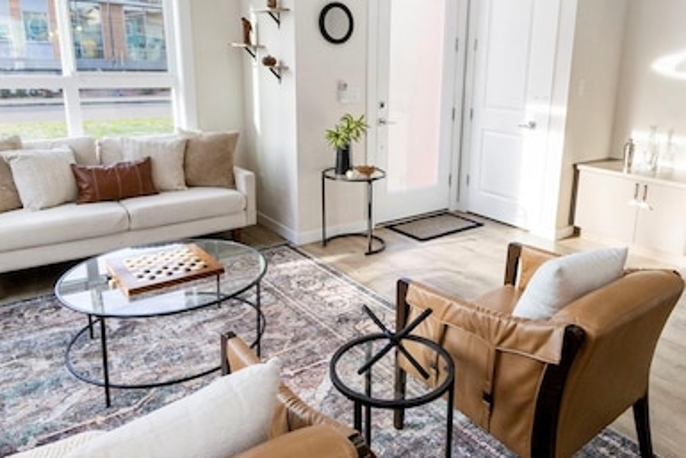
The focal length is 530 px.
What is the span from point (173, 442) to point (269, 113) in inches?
135

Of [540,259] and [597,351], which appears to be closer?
[597,351]

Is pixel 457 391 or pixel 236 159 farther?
pixel 236 159

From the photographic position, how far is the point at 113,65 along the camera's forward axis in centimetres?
400

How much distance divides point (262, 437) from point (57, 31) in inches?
145

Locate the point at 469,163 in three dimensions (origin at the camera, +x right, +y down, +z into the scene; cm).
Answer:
(117, -61, 479)

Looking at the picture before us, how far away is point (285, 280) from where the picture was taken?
3.45 meters

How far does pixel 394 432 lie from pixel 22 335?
1.97 meters

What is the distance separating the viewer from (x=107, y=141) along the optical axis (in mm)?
3803

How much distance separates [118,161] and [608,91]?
147 inches

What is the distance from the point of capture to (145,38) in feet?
13.4

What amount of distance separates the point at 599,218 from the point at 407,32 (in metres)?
2.13

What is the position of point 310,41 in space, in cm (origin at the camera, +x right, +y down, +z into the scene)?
(-22, -133, 373)

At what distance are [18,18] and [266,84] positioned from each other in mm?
1606

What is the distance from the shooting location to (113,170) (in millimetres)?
3607

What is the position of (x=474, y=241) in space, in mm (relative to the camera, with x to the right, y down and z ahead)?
(1058, 93, 4168)

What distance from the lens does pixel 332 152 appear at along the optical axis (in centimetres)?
407

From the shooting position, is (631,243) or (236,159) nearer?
(631,243)

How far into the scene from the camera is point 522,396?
1483 mm

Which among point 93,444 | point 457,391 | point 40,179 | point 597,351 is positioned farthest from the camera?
point 40,179

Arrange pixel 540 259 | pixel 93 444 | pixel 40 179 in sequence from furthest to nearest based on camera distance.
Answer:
pixel 40 179 > pixel 540 259 > pixel 93 444

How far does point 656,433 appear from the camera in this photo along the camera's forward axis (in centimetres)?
203

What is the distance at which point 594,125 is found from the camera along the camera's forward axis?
4078 mm
